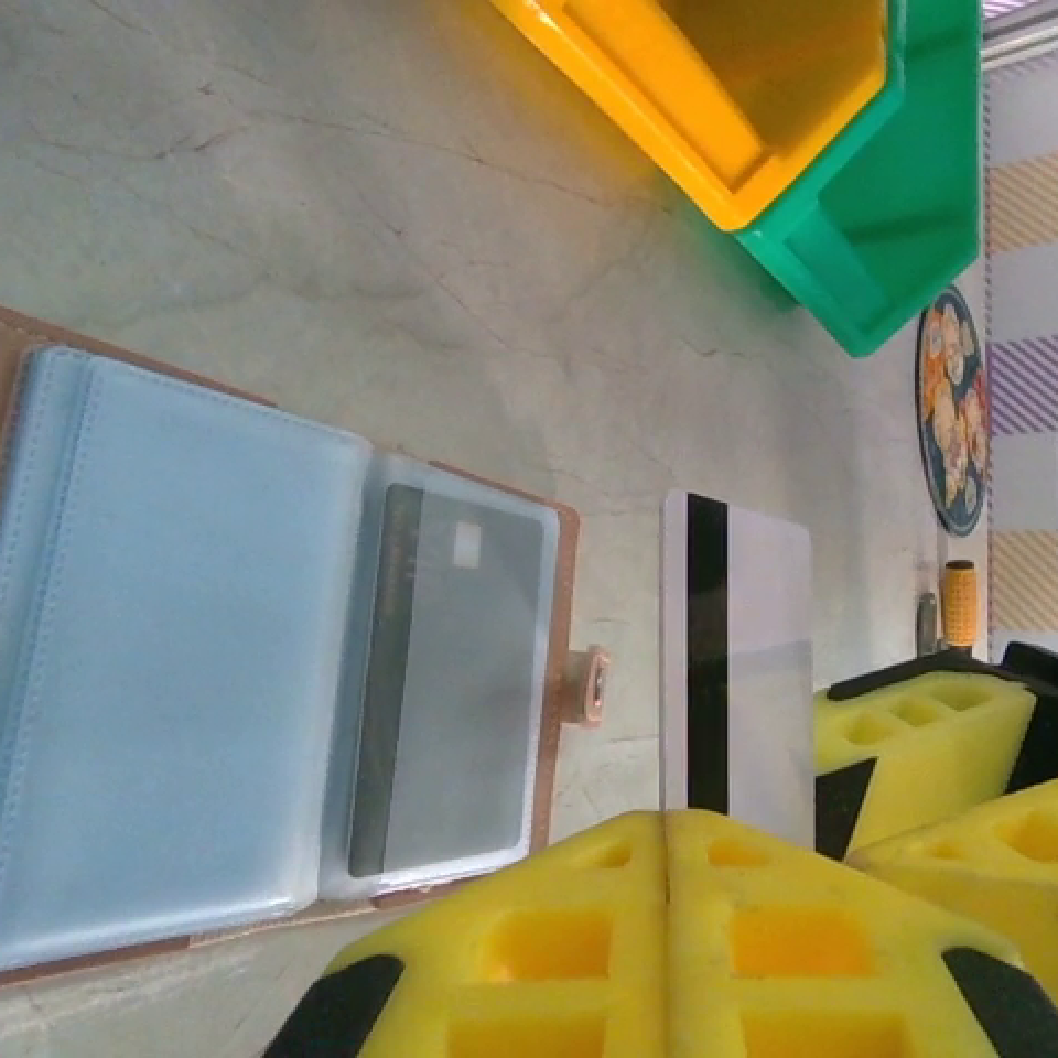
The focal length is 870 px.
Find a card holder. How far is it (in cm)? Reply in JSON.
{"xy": [159, 633], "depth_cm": 14.7}
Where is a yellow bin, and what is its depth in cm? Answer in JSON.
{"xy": [724, 109], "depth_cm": 25.4}
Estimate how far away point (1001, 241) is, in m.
0.806
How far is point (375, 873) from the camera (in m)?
0.186
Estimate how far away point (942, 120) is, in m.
0.384
